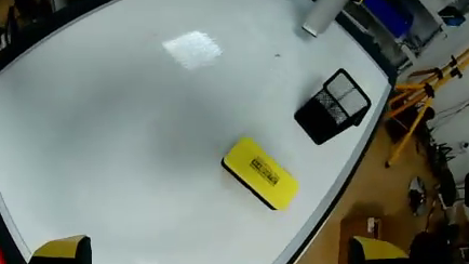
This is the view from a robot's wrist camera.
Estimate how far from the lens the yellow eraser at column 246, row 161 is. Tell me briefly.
The distance from the camera to the yellow eraser at column 246, row 161 is 30.5cm.
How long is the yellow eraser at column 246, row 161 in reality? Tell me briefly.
The physical length of the yellow eraser at column 246, row 161 comes to roughly 11.1cm.
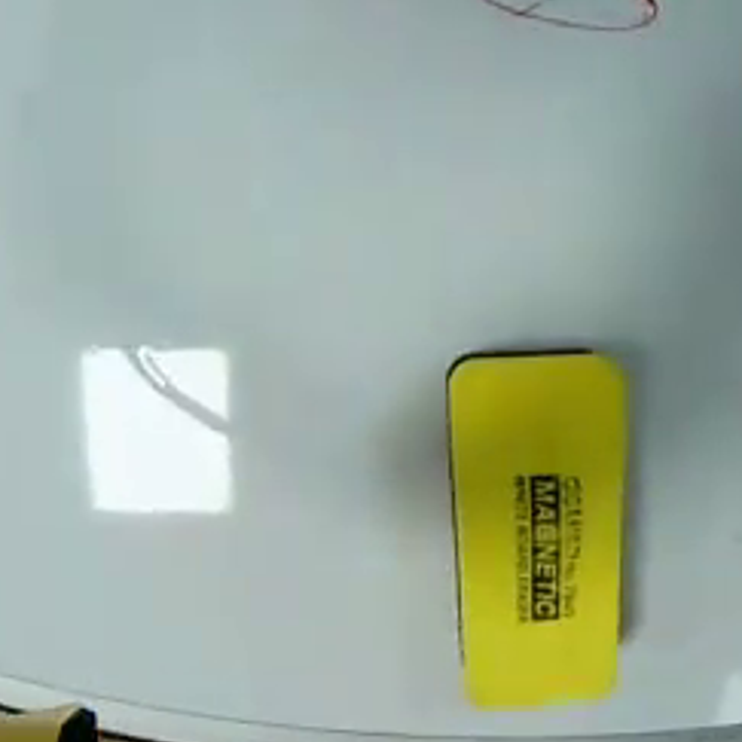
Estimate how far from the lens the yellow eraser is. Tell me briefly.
The distance from the camera to the yellow eraser is 17.6cm.
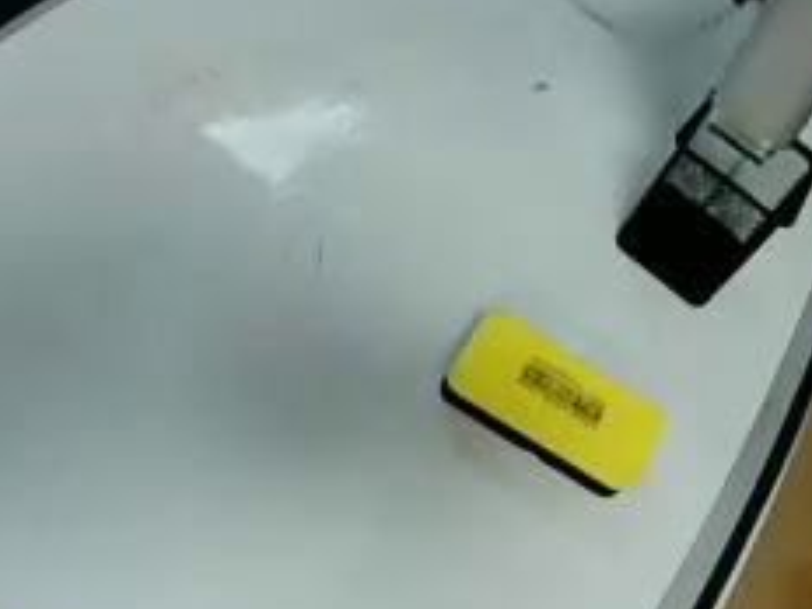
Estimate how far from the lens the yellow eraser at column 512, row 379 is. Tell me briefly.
The distance from the camera to the yellow eraser at column 512, row 379 is 36.4cm.
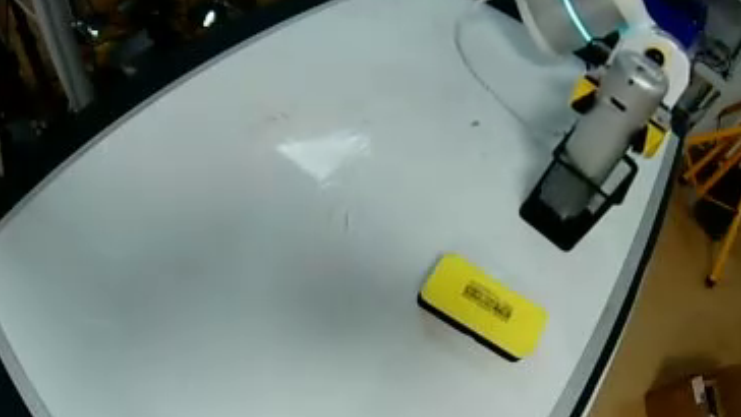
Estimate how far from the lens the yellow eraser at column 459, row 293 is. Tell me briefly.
The distance from the camera to the yellow eraser at column 459, row 293 is 36.4cm.
